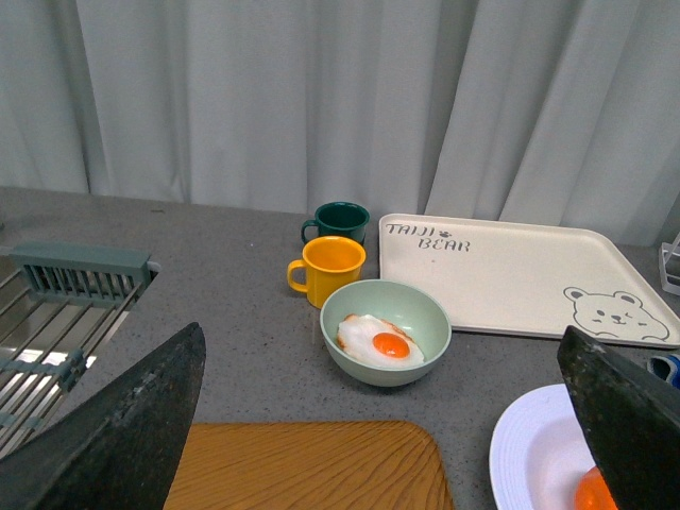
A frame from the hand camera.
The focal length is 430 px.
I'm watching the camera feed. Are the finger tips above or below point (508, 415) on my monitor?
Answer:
The finger tips appear above point (508, 415) in the photo.
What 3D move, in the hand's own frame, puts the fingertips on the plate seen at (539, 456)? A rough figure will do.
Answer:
Travel 6 inches to the right, 10 inches down and 6 inches forward.
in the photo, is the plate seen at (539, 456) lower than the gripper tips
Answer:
Yes.
